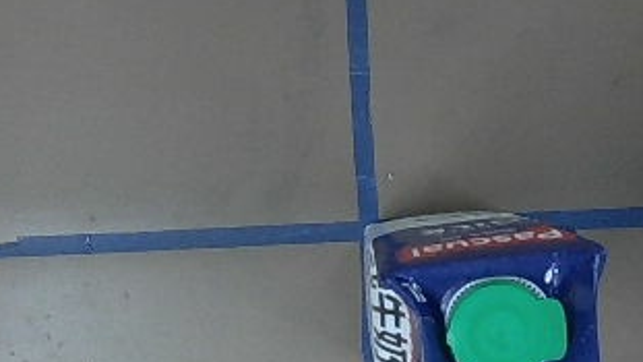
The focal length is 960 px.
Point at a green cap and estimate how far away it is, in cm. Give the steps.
Location: (503, 327)
Edges: (447, 332), (567, 332)
Apparent span = 567 - 447 = 120 px
Physical span ≈ 3.6 cm
Distance = focal length * physical span / apparent span = 960 * 3.6 / 120 = 28.8 cm
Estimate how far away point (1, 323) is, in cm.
49.2
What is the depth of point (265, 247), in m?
0.49
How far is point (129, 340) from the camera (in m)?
0.49
